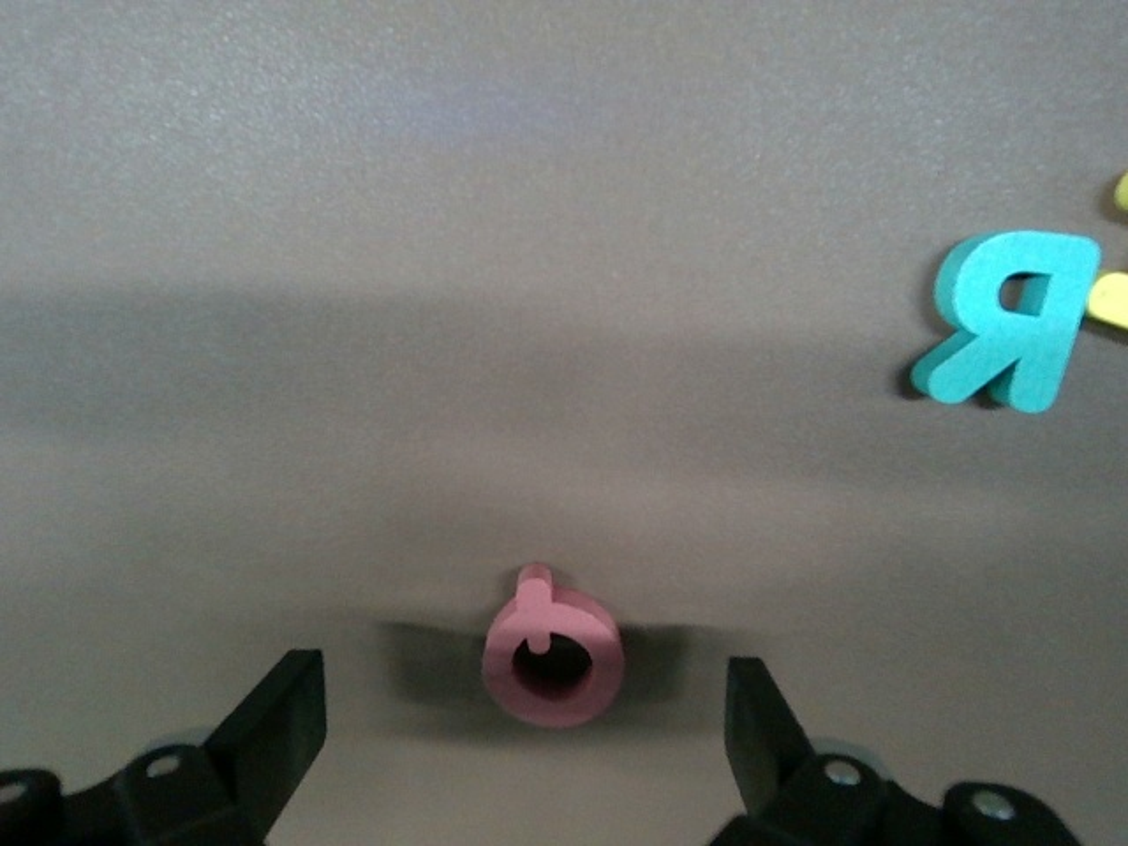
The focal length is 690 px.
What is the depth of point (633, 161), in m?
0.130
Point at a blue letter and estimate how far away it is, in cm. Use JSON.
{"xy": [1009, 351], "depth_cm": 13.1}
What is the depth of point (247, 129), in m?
0.132
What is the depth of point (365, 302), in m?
0.140
